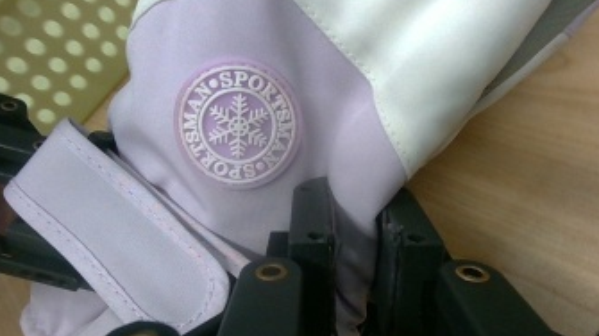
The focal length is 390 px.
the round snowflake badge real width - 0.026 m
camera-to-cloth distance - 0.092 m
